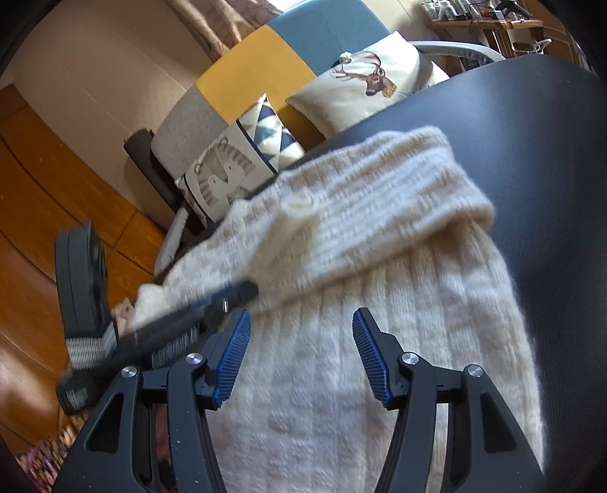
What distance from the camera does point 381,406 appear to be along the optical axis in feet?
0.31

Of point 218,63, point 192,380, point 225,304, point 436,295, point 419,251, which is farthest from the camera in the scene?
point 218,63

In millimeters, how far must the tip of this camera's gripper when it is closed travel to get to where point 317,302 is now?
36

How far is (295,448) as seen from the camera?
0.10 metres

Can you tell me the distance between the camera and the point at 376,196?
0.19 meters

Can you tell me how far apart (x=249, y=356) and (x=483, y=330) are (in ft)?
0.53

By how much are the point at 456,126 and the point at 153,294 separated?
1.557ft

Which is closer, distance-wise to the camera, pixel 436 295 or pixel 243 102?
pixel 436 295

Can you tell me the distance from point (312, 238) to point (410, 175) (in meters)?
0.10

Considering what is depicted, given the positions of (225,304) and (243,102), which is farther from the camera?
(243,102)

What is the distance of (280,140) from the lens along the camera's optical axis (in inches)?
28.23

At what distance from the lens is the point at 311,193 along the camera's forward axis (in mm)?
255

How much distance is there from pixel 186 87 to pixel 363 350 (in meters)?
1.28

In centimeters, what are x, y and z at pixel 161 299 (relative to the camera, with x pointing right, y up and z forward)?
(-22.2, -7.4, 32.5)

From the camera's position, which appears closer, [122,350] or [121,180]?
[122,350]

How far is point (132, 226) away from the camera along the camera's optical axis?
3.869 feet

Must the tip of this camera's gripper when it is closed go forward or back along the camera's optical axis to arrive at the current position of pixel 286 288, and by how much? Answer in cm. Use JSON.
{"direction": "forward", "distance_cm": 5.0}

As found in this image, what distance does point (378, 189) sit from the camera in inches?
7.67

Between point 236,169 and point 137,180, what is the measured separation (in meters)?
0.87

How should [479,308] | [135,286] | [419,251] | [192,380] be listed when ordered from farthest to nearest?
[135,286], [419,251], [479,308], [192,380]

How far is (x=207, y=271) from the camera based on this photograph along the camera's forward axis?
0.29m

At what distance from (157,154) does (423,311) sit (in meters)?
1.15

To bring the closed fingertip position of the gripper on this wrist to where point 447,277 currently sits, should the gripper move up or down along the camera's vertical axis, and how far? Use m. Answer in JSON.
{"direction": "up", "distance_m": 0.023}

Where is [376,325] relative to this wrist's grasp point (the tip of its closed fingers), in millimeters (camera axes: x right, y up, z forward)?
(32, 5, -35)

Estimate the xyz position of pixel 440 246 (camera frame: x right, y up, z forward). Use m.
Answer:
(0.086, 0.004, 0.124)

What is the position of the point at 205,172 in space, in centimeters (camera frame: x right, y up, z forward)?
(-35.2, 30.1, 79.4)

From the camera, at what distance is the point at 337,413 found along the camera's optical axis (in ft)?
0.35
